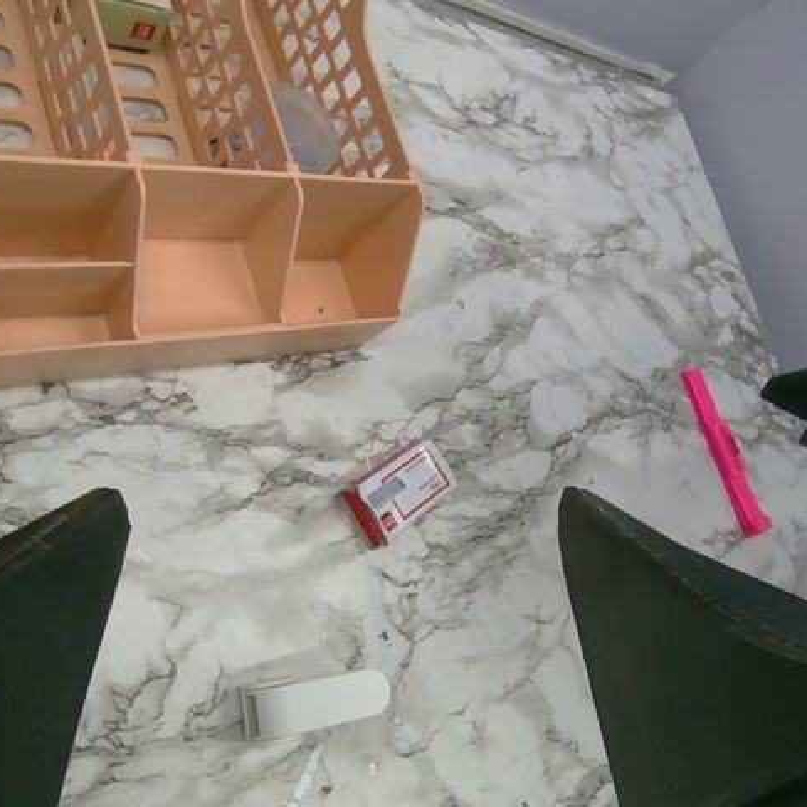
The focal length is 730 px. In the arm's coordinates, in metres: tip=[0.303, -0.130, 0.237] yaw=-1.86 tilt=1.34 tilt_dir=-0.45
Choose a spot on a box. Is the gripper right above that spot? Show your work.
Box: at (406, 486)
Where the gripper would land: (73, 632)
Gap right in the image ~ 0.169 m
Gap up in the image ~ 0.092 m
Image right, in the arm's axes = (cos(yaw), sin(yaw)) = (cos(-1.86), sin(-1.86)) = (-0.285, -0.958)
Image up, in the arm's axes = (-sin(yaw), cos(yaw)) = (0.958, -0.285)
Move = gap right * image right + gap up * image up = 0.169 * (-0.285, -0.958) + 0.092 * (0.958, -0.285) = (0.040, -0.188) m
Target = tip + move = (0.303, -0.130) + (0.040, -0.188) = (0.343, -0.318) m
Distance to move = sqrt(0.040**2 + (-0.188)**2) = 0.192 m
Lined up (within 0.02 m)? 0.192 >= 0.02, so no
